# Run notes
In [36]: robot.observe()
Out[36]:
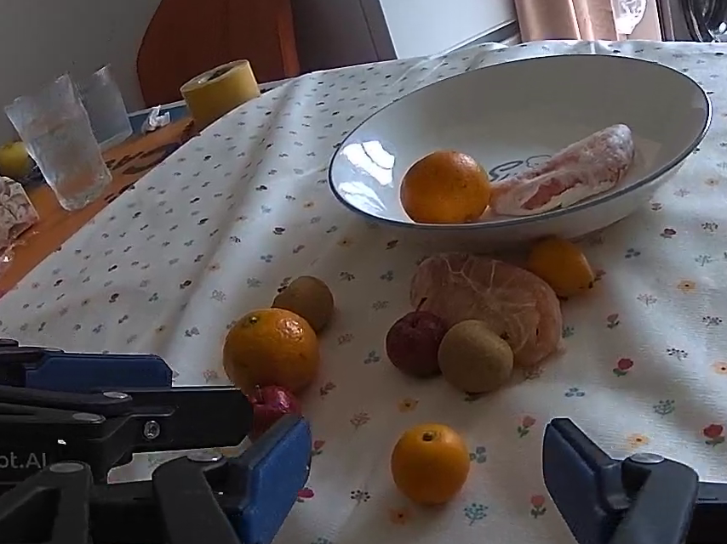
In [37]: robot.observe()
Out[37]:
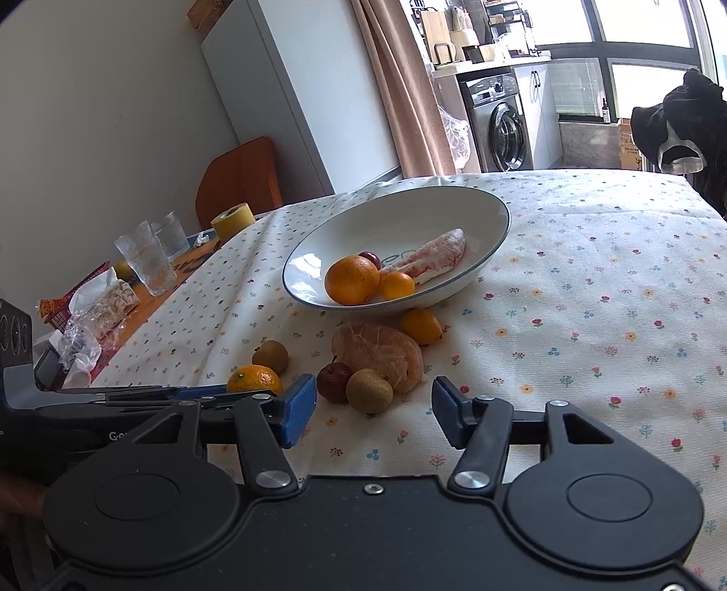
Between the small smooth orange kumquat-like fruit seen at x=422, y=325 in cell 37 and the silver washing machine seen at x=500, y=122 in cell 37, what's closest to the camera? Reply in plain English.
The small smooth orange kumquat-like fruit is nearer.
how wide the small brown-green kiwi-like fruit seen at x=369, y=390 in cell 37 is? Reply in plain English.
2.7 centimetres wide.
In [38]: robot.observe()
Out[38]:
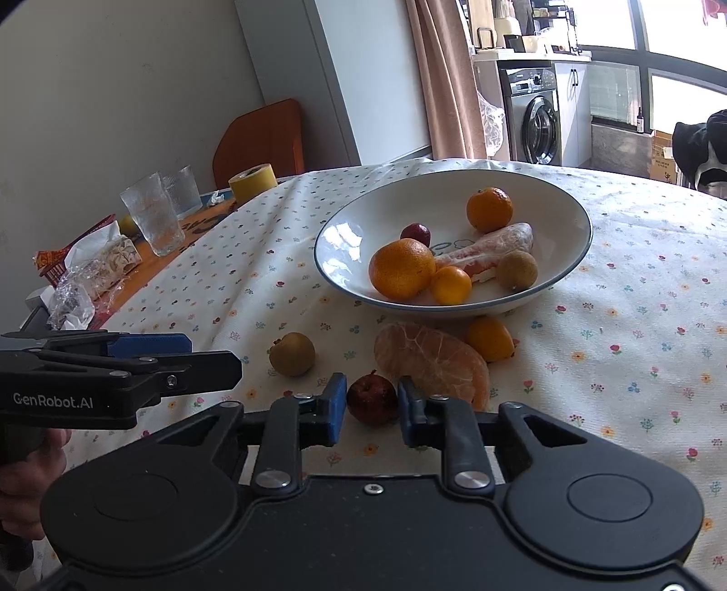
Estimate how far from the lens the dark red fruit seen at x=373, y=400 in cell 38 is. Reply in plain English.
I'd say 13.2 centimetres.
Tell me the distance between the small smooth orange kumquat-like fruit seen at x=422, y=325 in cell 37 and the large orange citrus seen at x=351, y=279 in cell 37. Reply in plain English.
Straight line: 7.1 centimetres.
